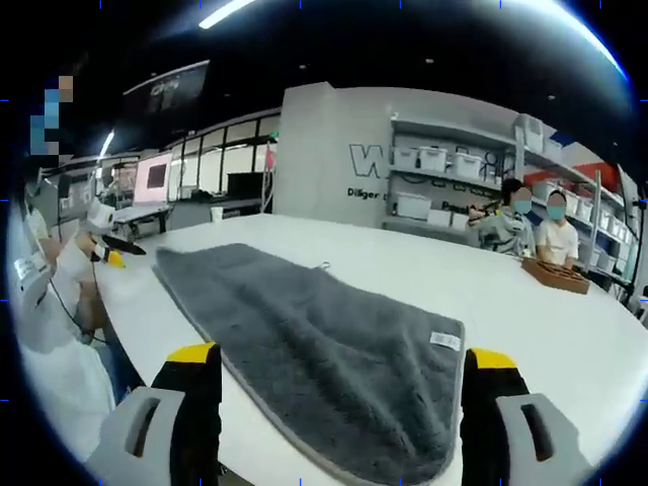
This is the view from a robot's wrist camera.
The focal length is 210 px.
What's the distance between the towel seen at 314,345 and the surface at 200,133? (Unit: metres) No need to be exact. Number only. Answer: 6.10
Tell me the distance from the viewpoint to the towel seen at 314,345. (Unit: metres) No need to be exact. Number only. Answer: 0.25
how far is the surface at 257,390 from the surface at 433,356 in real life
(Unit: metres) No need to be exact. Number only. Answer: 0.23
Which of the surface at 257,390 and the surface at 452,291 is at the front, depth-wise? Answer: surface at 257,390
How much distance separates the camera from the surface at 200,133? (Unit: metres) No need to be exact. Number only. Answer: 4.08
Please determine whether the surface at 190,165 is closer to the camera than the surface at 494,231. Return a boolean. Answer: False
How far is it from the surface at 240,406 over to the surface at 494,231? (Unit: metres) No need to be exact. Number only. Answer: 1.60
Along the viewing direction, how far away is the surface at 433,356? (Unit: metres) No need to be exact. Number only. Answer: 0.25
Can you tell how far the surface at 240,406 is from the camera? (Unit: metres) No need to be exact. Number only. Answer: 0.16
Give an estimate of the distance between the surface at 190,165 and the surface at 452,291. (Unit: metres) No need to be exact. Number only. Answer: 6.30
